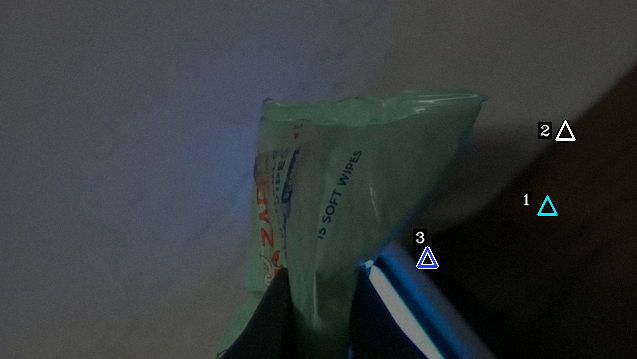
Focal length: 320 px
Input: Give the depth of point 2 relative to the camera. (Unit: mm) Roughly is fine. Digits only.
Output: 196
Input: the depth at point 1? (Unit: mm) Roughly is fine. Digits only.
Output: 187
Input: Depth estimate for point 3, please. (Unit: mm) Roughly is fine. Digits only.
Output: 241
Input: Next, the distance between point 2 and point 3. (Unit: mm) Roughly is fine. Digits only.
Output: 121
